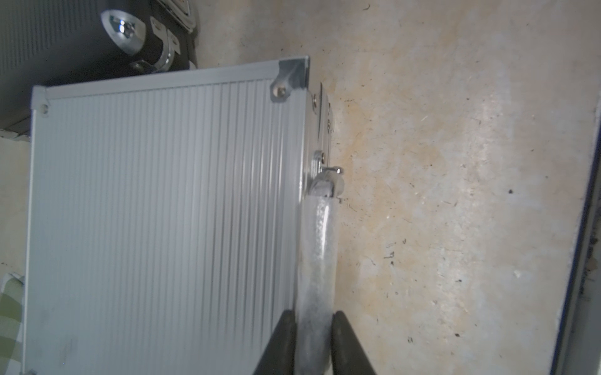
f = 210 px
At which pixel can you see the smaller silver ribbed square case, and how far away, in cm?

(162, 211), 11.3 cm

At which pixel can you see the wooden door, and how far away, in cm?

No wooden door in this image

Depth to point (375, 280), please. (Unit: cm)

Roughly 14.4 cm

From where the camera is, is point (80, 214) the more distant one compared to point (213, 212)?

Yes

